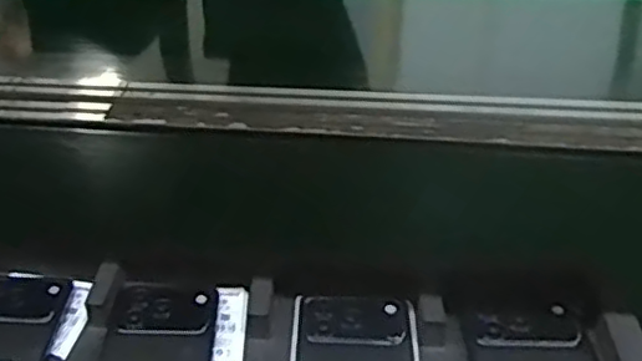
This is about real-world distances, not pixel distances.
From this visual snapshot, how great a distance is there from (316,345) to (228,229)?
386 mm

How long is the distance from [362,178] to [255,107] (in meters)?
0.154

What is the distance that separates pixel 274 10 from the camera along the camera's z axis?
4.542 feet

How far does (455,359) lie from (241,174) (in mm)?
426

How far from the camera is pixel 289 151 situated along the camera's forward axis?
87.7 centimetres

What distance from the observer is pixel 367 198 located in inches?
35.48

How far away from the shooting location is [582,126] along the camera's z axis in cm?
87.5

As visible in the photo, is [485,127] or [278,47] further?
[278,47]

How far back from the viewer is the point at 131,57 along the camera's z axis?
4.683ft

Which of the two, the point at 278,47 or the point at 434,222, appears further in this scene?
the point at 278,47

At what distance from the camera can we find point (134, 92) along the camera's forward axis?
94.4cm

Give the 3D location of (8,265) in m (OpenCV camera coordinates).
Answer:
(-0.253, 0.069, 0.580)

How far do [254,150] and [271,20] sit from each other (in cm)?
58.3

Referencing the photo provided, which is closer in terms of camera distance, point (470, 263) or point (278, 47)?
point (470, 263)

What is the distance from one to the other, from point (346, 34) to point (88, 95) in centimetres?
63.6

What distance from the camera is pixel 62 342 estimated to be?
1.672 feet

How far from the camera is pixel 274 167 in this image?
2.878 ft

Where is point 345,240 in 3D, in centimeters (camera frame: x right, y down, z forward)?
(2.5, 7.1, 90.8)

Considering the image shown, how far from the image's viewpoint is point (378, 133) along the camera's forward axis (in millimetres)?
877

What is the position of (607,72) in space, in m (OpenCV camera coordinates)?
(0.975, -0.375, 2.764)

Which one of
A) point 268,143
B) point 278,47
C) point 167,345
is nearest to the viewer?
point 167,345

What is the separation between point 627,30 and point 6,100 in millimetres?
2271

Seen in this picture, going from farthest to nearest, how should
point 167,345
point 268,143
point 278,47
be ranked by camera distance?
point 278,47 → point 268,143 → point 167,345
